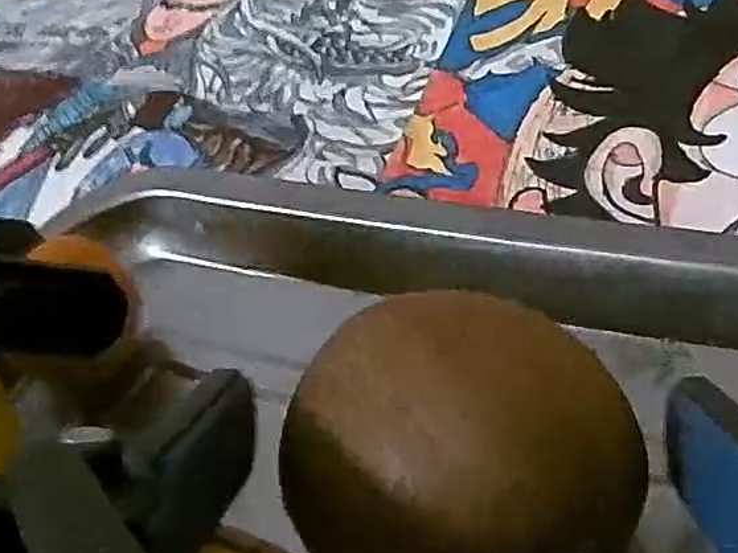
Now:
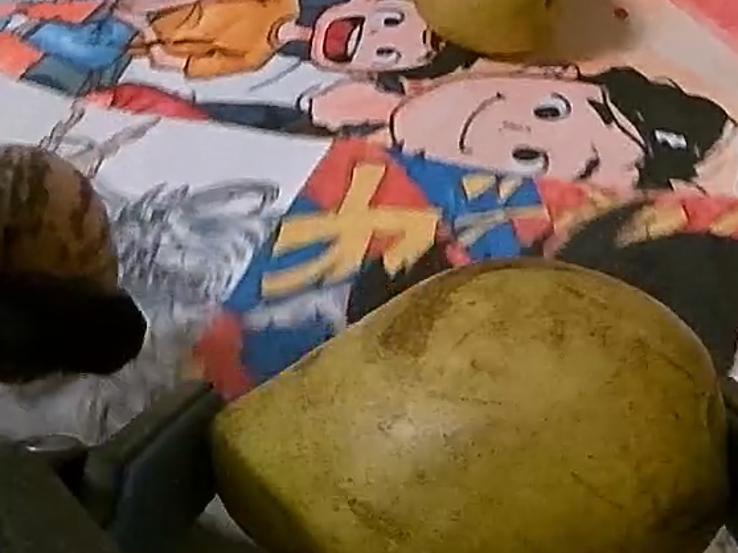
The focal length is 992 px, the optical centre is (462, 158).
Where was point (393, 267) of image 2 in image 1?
[597, 14]
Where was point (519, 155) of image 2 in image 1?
out of view
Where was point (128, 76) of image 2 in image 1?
out of view
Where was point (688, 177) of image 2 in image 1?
out of view
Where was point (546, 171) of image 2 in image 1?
out of view
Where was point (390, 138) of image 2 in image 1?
out of view
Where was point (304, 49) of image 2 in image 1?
out of view
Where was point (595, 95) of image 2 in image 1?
out of view
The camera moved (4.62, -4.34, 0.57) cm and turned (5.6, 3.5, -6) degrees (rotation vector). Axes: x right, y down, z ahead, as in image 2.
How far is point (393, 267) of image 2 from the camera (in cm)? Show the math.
Same point in image 1: (597, 14)
Lens distortion: small
With the camera's turn undone = (597, 14) rotated by (-5.6, -3.5, 6) degrees = (544, 124)
Disparity in x = 544 - 393 = 151 px
Pixels from centre = 544 - 462 = 82 px
Depth = (focal length × move right - pixels from centre × move ahead) / disparity = (992 × 4.62 - 82 × 0.57) / 151 = (4583.04 - 46.74) / 151 = 4536.3 / 151 = 30.0 cm
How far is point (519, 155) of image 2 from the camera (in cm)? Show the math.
Same point in image 1: out of view, so can't triangulate
Estimated depth ≈ 34.1 cm
